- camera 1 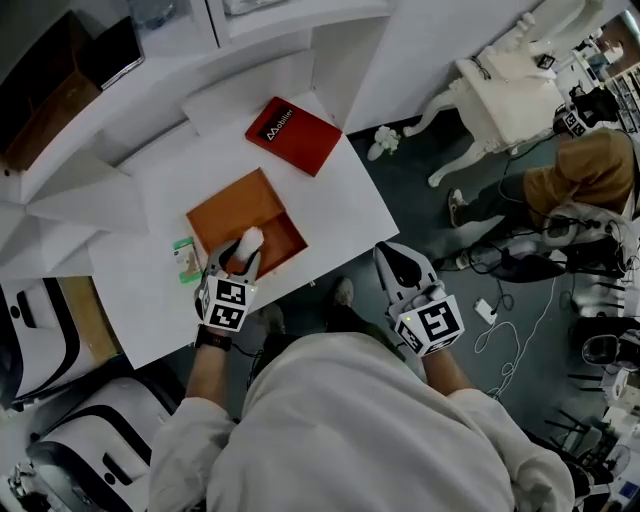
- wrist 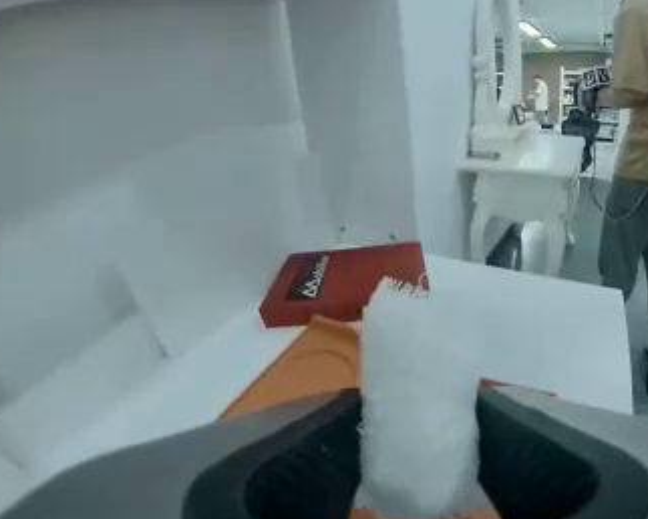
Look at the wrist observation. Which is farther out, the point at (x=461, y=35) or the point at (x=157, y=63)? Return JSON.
{"estimate": "point at (x=461, y=35)"}
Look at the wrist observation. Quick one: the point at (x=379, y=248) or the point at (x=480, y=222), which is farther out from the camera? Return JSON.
{"estimate": "point at (x=480, y=222)"}
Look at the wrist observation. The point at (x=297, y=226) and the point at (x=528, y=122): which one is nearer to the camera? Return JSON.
{"estimate": "point at (x=297, y=226)"}
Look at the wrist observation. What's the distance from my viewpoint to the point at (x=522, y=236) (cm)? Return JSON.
{"estimate_cm": 177.3}
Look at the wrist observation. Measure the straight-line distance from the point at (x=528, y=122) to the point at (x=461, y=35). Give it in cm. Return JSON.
{"estimate_cm": 79.2}
